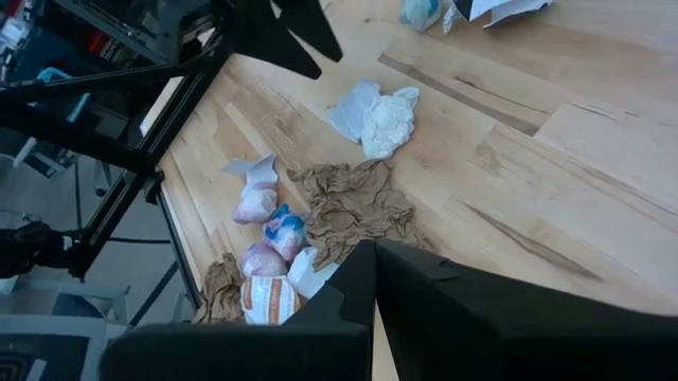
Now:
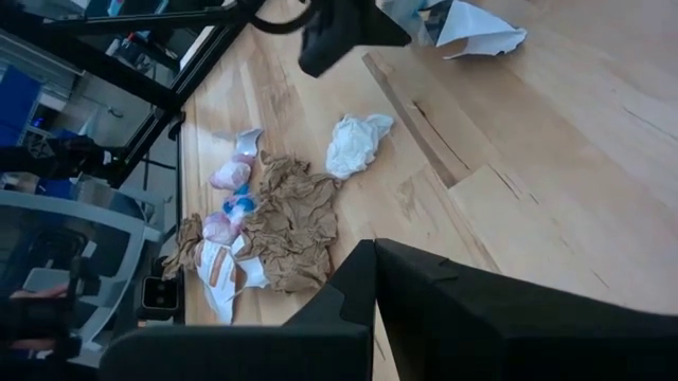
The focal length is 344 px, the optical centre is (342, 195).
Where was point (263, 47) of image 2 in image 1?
[247, 83]
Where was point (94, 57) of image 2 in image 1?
[54, 125]
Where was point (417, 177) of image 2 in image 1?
[492, 137]
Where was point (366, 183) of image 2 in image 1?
[431, 162]
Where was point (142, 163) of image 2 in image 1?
[110, 243]
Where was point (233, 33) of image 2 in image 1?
[205, 82]
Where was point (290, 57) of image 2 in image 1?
[285, 81]
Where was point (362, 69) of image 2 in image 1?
[383, 68]
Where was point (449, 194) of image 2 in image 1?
[536, 140]
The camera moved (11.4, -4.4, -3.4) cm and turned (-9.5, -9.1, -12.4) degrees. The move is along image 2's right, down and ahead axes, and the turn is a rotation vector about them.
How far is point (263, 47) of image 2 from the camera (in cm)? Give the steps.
In image 1: (247, 83)
Lens distortion: small
Corrected for the turn = (247, 83) rotated by (9.5, 9.1, 12.4) degrees = (332, 7)
Parallax in x = 332 - 263 = 69 px
Pixels from centre = 332 - 342 = -10 px
Depth = (focal length * move right - pixels from centre * move ahead) / parallax = (344 * 11.4 - (-10) * (-3.4)) / 69 = (3921.6 - 34) / 69 = 3887.6 / 69 = 56.3 cm
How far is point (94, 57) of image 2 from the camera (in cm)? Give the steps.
In image 1: (54, 125)
Lens distortion: small
Corrected for the turn = (54, 125) rotated by (9.5, 9.1, 12.4) degrees = (148, 21)
Parallax in x = 148 - 94 = 54 px
Pixels from centre = 148 - 342 = -194 px
Depth = (focal length * move right - pixels from centre * move ahead) / parallax = (344 * 11.4 - (-194) * (-3.4)) / 54 = (3921.6 - 659.6) / 54 = 3262 / 54 = 60.4 cm
